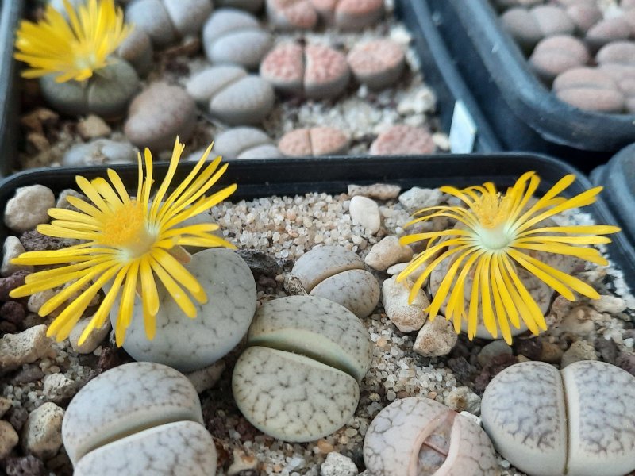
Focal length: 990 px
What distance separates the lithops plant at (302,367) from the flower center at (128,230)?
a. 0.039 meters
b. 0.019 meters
a.
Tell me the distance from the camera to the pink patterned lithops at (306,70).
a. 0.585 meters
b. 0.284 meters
b.
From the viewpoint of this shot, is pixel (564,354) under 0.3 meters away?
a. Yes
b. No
a.
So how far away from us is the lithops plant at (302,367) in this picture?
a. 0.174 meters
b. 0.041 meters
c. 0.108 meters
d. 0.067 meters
a.
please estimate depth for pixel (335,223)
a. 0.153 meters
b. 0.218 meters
b.
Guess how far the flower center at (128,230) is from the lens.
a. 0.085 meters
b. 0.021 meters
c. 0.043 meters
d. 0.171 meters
d.
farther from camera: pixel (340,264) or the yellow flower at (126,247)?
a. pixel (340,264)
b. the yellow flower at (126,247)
a.
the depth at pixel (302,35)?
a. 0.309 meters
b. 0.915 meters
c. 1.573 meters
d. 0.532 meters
a.
